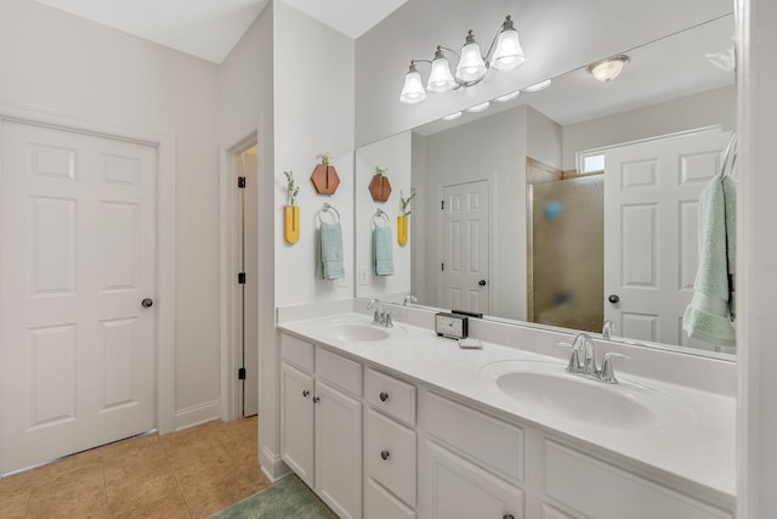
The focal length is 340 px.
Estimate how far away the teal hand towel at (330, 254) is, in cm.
201.2
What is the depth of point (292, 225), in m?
1.877
